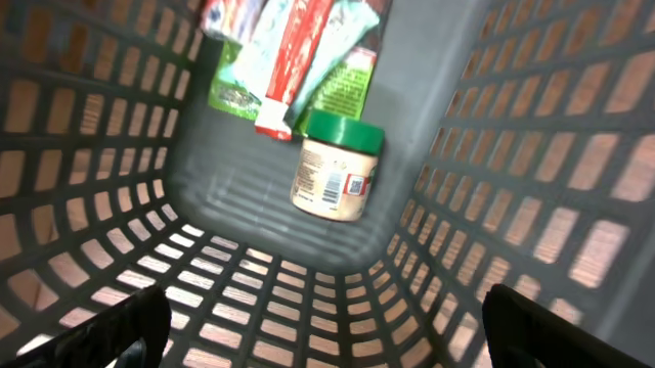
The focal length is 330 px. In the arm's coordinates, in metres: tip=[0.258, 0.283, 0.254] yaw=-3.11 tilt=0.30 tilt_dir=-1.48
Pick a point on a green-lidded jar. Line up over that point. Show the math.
Green-lidded jar: at (344, 141)
Going straight down, the gripper lands at: (331, 193)
Offset right in the image ~ 0.010 m
Offset up in the image ~ 0.042 m
Image right, in the arm's axes = (cos(yaw), sin(yaw)) = (cos(-3.11), sin(-3.11)) = (-1.000, -0.032)
Image up, in the arm's axes = (-sin(yaw), cos(yaw)) = (0.032, -1.000)
Move = offset right * image right + offset up * image up = 0.010 * (-1.000, -0.032) + 0.042 * (0.032, -1.000) = (-0.009, -0.042) m
Goal = tip + move = (0.258, 0.283) + (-0.009, -0.042) = (0.249, 0.241) m
Distance to move = sqrt((-0.009)**2 + (-0.042)**2) = 0.043 m
Lined up before moving (within 0.02 m)? 0.043 >= 0.02, so no
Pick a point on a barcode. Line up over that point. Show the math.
Barcode: at (333, 187)
Going straight down, the gripper lands at: (331, 193)
Offset right in the image ~ 0.001 m
Offset up in the image ~ 0.005 m
Image right, in the arm's axes = (cos(yaw), sin(yaw)) = (cos(-3.11), sin(-3.11)) = (-1.000, -0.032)
Image up, in the arm's axes = (-sin(yaw), cos(yaw)) = (0.032, -1.000)
Move = offset right * image right + offset up * image up = 0.001 * (-1.000, -0.032) + 0.005 * (0.032, -1.000) = (-0.001, -0.005) m
Goal = tip + move = (0.258, 0.283) + (-0.001, -0.005) = (0.257, 0.278) m
Distance to move = sqrt((-0.001)**2 + (-0.005)**2) = 0.005 m
Lined up before moving (within 0.02 m)? 0.005 < 0.02, so yes
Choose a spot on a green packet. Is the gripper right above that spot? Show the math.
Green packet: at (340, 95)
Going straight down, the gripper lands at: (331, 193)
Offset right in the image ~ 0.008 m
Offset up in the image ~ 0.083 m
Image right, in the arm's axes = (cos(yaw), sin(yaw)) = (cos(-3.11), sin(-3.11)) = (-1.000, -0.032)
Image up, in the arm's axes = (-sin(yaw), cos(yaw)) = (0.032, -1.000)
Move = offset right * image right + offset up * image up = 0.008 * (-1.000, -0.032) + 0.083 * (0.032, -1.000) = (-0.005, -0.083) m
Goal = tip + move = (0.258, 0.283) + (-0.005, -0.083) = (0.253, 0.200) m
Distance to move = sqrt((-0.005)**2 + (-0.083)**2) = 0.083 m
Lined up (within 0.02 m)? 0.083 >= 0.02, so no
